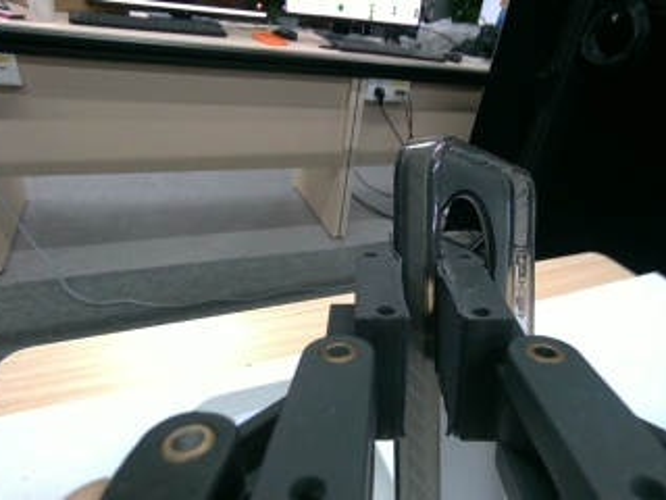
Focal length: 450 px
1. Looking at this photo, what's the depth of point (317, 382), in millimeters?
approx. 64 millimeters
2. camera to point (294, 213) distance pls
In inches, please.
approx. 84 inches
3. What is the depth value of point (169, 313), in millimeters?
approx. 1476 millimeters
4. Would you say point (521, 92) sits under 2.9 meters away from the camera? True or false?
true
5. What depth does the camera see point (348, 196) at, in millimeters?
approx. 1878 millimeters
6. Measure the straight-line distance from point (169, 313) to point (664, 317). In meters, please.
approx. 1.33 meters
